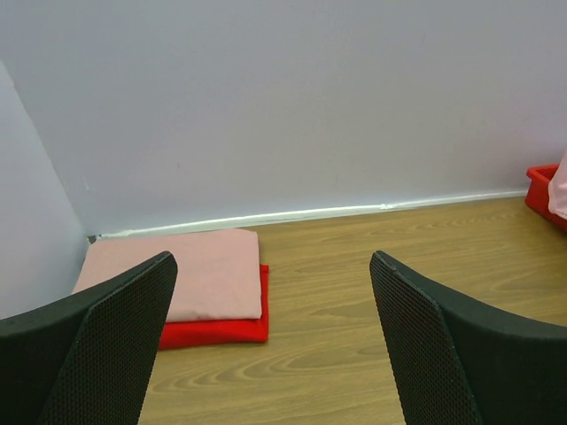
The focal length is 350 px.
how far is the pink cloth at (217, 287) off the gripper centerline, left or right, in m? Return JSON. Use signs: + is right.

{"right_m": -0.094}

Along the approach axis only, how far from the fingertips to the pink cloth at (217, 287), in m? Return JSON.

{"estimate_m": 0.167}

